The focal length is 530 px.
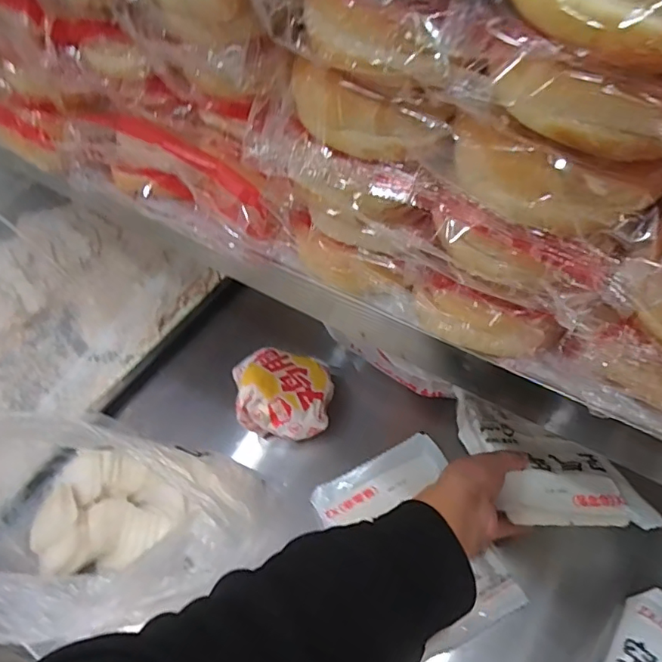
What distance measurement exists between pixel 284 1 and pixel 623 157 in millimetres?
146

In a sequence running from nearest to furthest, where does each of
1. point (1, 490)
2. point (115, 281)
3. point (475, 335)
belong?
point (475, 335) → point (1, 490) → point (115, 281)

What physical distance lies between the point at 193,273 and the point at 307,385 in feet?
0.861

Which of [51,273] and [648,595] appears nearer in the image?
[648,595]

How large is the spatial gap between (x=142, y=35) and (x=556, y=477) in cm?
48.1

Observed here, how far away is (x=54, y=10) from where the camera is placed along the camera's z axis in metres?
0.341

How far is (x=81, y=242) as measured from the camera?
2.546 ft

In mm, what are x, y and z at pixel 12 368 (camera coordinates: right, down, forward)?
(-409, 48, 680)

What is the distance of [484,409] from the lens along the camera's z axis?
21.98 inches

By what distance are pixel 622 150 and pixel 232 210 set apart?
0.226 m

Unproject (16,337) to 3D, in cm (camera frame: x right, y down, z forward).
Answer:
(-42.3, 0.9, 71.1)

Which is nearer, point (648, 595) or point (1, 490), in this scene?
point (648, 595)

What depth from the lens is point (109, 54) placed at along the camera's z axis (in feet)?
1.129

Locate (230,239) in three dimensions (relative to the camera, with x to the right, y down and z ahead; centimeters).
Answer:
(-7.2, -6.6, 38.0)

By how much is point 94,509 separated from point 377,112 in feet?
1.617

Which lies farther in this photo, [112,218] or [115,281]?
[112,218]

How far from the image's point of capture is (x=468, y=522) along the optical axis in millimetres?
394

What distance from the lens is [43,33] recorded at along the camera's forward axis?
34.7 centimetres

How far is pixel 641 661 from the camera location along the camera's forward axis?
41.6 cm

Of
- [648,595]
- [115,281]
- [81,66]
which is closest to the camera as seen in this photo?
[81,66]

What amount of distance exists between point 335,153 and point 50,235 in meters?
0.677

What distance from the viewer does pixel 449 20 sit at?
18.7 cm

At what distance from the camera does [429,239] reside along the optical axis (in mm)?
266
